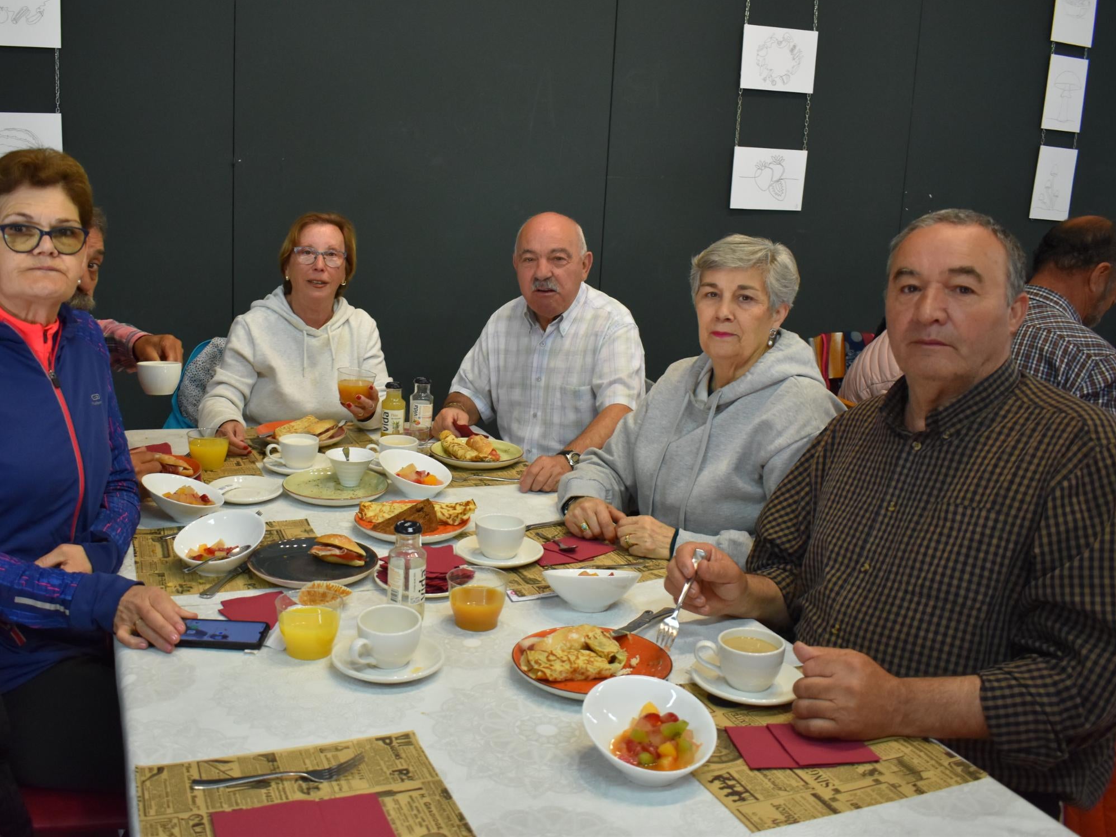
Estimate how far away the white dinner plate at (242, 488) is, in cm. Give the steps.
Opposite edges: (210, 485), (282, 485)
Physical size ≈ 18.7 cm
Size in pixels = 282 - 210 = 72 px
Focal length ≈ 880 px
Depth = focal length * physical size / size in pixels = 880 * 18.7 / 72 = 228.6 cm
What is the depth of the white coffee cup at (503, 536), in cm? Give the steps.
Opposite edges: (476, 534), (524, 534)
Physical size ≈ 10.0 cm
Size in pixels = 524 - 476 = 48 px
Depth = focal length * physical size / size in pixels = 880 * 10.0 / 48 = 183.3 cm
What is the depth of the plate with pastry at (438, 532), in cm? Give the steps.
Opposite edges: (354, 520), (470, 519)
Physical size ≈ 26.1 cm
Size in pixels = sqrt((470 - 354)^2 + (520 - 519)^2) = 116 px
Depth = focal length * physical size / size in pixels = 880 * 26.1 / 116 = 198.0 cm
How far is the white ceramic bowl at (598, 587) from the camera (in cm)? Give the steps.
Opposite edges: (543, 576), (640, 577)
Physical size ≈ 17.3 cm
Size in pixels = sqrt((640 - 543)^2 + (577 - 576)^2) = 97 px
Depth = focal length * physical size / size in pixels = 880 * 17.3 / 97 = 156.9 cm
